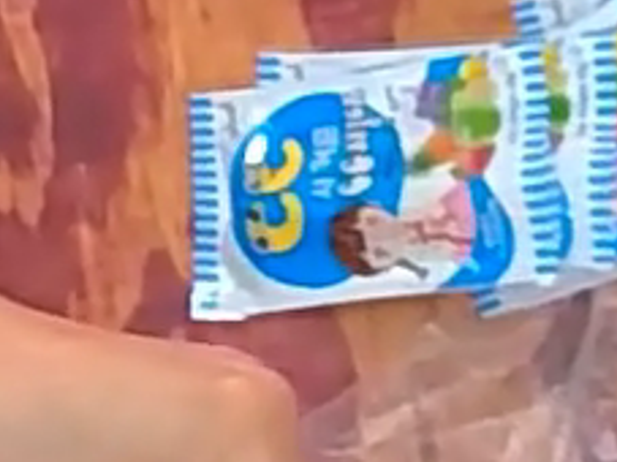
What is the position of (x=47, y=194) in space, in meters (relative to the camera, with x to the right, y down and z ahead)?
(-0.076, -0.011, 0.492)

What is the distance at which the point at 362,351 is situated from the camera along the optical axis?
495 mm

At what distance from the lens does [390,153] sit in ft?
1.564

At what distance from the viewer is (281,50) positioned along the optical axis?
50.8 cm

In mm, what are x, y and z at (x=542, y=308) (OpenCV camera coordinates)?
(66, 22, 497)

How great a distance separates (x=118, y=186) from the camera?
49.5cm

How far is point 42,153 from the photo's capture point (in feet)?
1.621

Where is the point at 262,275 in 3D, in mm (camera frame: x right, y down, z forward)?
(-13, 13, 484)

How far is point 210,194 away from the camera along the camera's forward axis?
0.492m

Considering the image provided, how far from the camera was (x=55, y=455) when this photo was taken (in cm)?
35.0

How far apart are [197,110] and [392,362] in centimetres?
9.3

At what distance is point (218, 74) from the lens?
503mm

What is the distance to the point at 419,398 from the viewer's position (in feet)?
1.616
